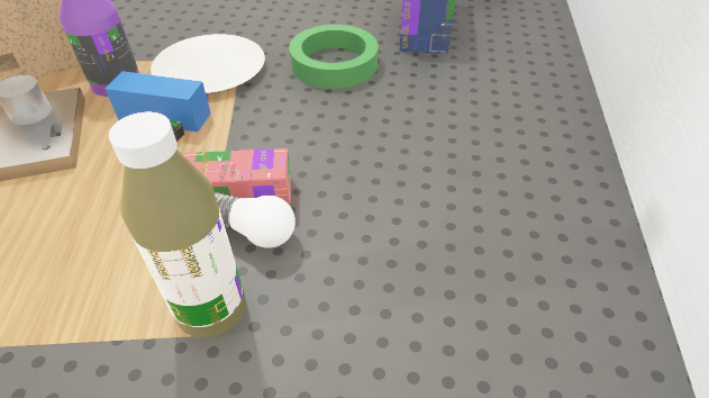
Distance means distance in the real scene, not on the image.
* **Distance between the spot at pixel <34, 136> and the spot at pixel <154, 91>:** 0.122 m
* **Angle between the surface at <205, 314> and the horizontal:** 90°
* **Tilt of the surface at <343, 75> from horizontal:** 90°
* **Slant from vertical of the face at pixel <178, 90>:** 90°
